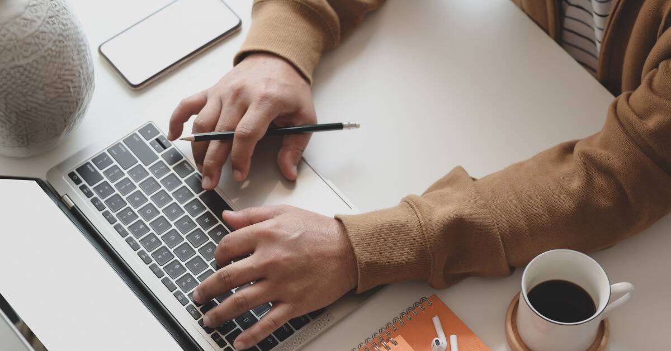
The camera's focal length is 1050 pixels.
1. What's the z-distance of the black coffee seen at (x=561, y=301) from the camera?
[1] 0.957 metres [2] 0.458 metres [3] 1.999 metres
1
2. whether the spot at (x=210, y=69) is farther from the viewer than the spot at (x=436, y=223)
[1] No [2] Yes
2
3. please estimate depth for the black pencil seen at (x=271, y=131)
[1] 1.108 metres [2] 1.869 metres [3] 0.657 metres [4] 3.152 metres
1
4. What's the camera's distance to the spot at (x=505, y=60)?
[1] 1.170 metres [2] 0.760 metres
1
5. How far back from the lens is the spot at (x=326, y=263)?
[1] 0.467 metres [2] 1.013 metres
2
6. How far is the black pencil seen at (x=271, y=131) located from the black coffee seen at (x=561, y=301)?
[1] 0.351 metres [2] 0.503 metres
1
